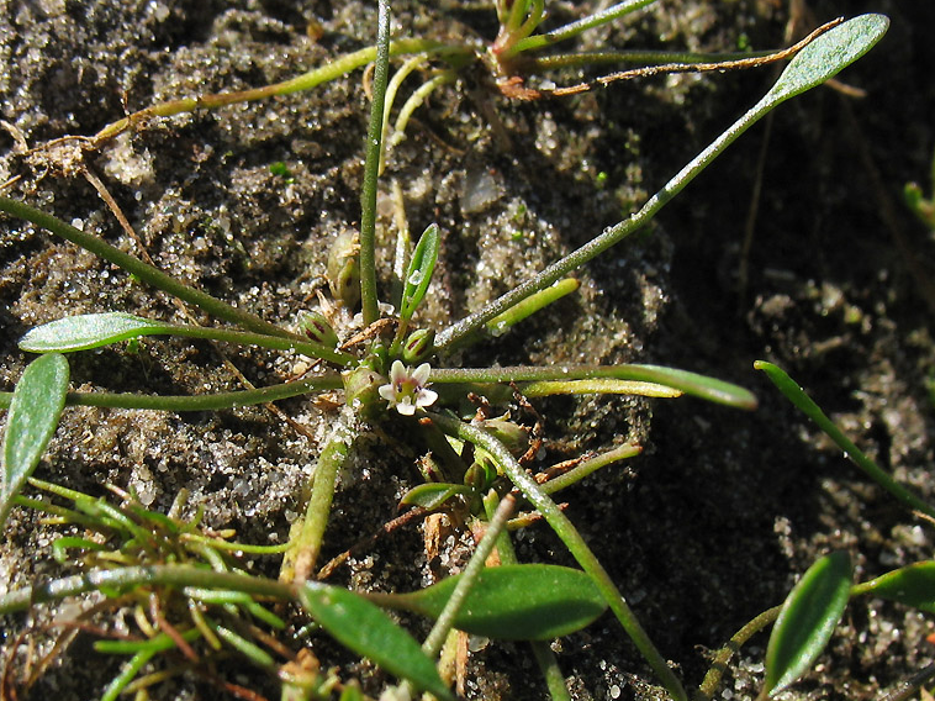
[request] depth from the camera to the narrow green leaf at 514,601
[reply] 6.3 centimeters
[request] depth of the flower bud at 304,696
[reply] 5.8 centimeters
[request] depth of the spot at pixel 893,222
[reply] 9.3 centimeters
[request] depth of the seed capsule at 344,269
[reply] 7.4 centimeters
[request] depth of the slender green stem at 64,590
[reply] 6.1 centimeters
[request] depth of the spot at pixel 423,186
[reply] 8.0 centimeters
